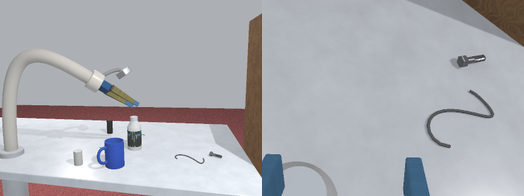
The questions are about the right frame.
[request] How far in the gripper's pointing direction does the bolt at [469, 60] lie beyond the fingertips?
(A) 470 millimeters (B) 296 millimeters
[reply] B
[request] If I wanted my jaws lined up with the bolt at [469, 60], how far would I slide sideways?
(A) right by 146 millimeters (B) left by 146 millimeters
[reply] A
